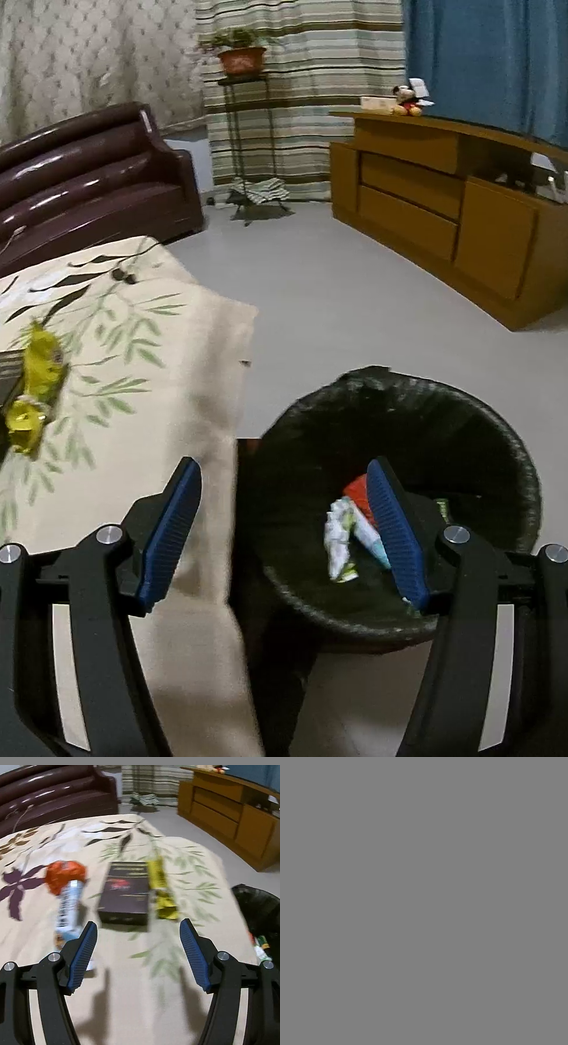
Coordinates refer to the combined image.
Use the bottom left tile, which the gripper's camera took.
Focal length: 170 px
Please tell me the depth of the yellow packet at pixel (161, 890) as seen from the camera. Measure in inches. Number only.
7.3
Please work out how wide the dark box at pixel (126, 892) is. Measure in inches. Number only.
2.1
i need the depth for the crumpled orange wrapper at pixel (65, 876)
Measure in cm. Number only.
19.7
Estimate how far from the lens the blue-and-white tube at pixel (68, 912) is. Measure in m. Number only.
0.153
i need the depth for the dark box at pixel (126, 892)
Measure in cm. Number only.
18.3
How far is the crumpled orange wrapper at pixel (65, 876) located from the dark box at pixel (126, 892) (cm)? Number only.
8.3
